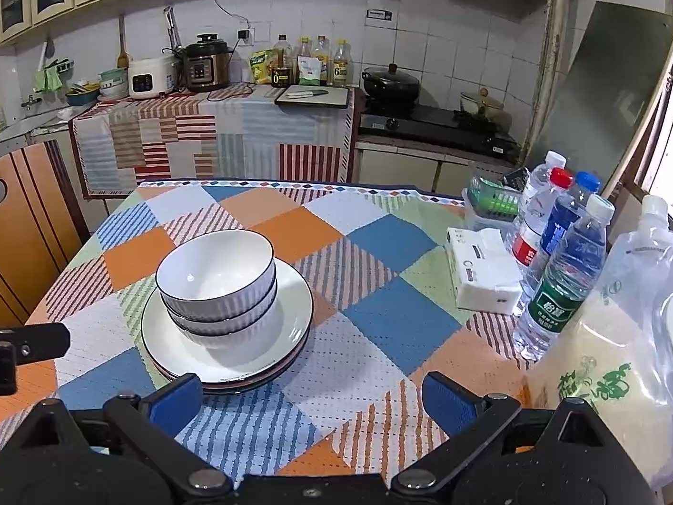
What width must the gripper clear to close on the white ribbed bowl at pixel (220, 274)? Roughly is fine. 112 mm wide.
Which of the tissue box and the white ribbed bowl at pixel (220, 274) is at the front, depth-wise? The white ribbed bowl is closest.
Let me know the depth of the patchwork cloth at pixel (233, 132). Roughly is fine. 1328 mm or so.
